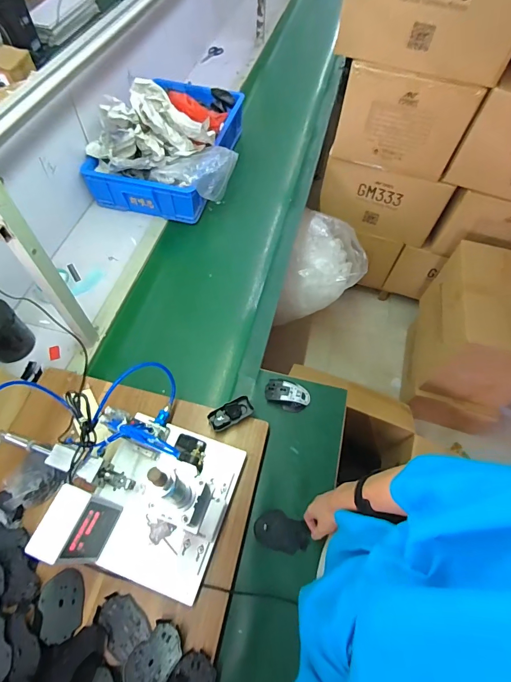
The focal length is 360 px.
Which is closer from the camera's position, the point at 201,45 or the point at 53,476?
the point at 53,476

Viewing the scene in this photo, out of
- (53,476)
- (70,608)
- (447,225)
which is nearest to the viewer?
(70,608)

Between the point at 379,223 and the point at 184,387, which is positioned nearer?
the point at 184,387

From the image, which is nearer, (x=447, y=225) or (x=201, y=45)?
(x=447, y=225)

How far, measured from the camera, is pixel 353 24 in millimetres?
1099

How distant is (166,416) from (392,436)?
83.7 cm

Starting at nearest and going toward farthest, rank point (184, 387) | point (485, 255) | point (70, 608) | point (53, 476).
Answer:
point (70, 608), point (53, 476), point (184, 387), point (485, 255)

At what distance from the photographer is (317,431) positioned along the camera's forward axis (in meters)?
0.900

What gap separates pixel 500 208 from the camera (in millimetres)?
1385

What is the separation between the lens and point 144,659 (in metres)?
0.636

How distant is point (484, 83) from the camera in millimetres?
1099

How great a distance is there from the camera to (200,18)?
1811 mm

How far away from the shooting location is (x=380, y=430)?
4.232 feet

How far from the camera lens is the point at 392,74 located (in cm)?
116.4

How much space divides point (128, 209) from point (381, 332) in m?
1.445

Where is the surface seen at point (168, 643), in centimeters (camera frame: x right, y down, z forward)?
(-15.7, 54.6, 64.7)

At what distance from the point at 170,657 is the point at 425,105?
1.626 meters

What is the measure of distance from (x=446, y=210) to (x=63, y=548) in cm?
169.2

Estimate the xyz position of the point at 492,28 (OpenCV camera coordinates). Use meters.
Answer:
(0.659, -0.870, 0.999)

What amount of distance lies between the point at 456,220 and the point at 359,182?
44.5 centimetres

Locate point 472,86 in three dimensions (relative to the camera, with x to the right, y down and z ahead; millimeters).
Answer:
(675, -790, 1116)

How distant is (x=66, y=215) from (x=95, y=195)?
0.463 ft

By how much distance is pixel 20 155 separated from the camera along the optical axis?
0.960 metres
